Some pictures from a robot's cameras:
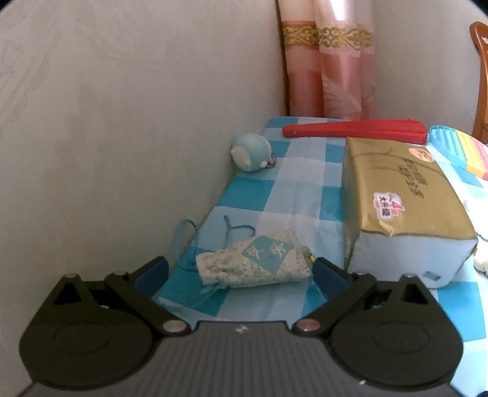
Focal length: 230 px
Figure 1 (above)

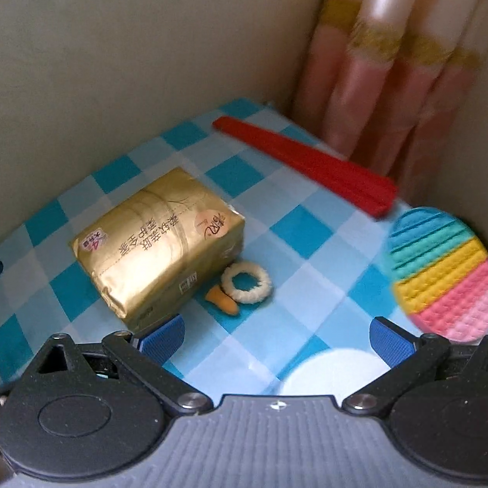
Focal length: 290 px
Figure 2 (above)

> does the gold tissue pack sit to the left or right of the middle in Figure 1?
right
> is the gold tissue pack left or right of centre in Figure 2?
left
